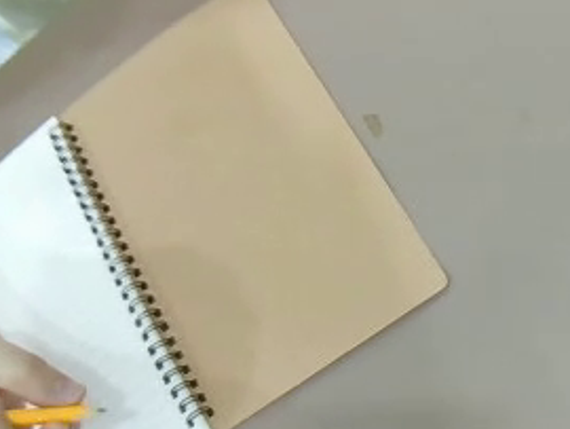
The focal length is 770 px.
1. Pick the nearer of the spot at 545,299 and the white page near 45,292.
The spot at 545,299
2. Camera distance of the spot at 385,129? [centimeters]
~37.2 cm
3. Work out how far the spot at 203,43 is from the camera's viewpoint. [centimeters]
~42.0 cm
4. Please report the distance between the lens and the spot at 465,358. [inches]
~13.3 in
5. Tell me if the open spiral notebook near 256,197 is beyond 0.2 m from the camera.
Yes
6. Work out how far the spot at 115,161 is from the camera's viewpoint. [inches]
~16.7 in
